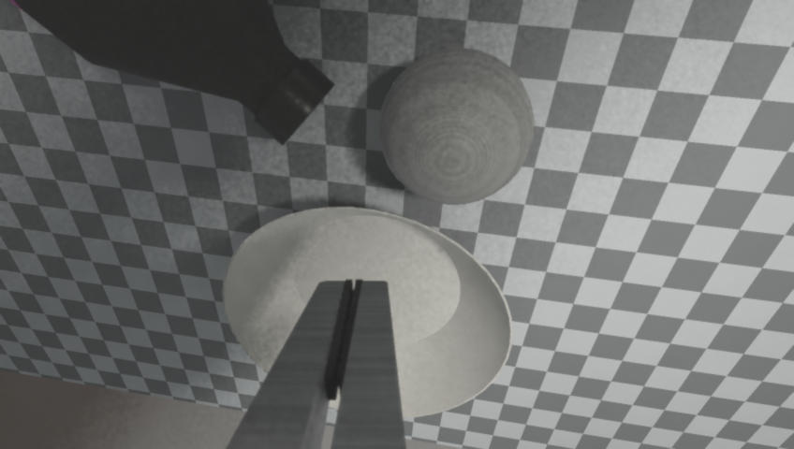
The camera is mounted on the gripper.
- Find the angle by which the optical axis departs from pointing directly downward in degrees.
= 34
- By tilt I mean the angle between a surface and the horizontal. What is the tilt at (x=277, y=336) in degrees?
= 54
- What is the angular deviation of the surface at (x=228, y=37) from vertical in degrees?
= 48
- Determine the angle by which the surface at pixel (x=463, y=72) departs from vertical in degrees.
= 28
